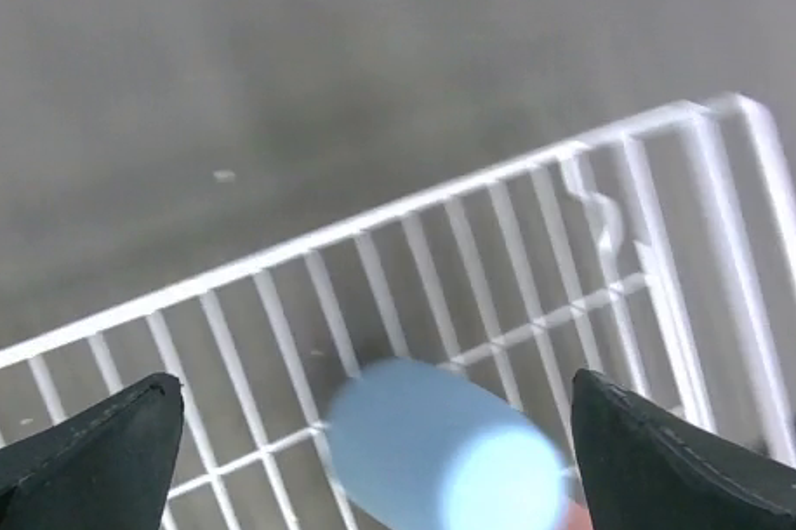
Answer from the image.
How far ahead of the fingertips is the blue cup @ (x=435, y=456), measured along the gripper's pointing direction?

3.4 cm

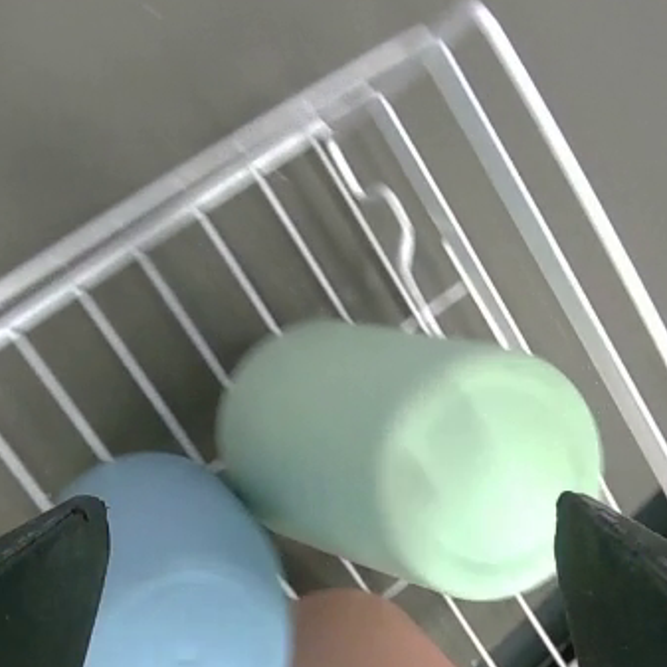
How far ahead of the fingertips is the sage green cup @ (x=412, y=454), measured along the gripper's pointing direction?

2.3 cm

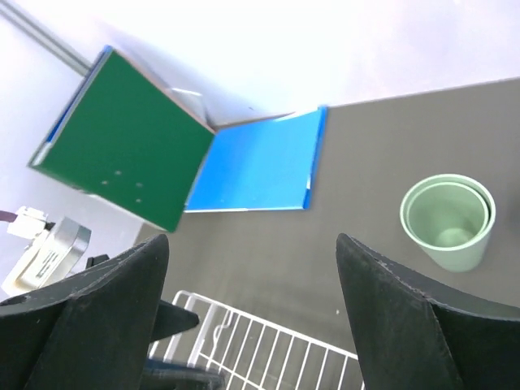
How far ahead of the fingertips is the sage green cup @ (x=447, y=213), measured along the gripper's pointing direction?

16.3 cm

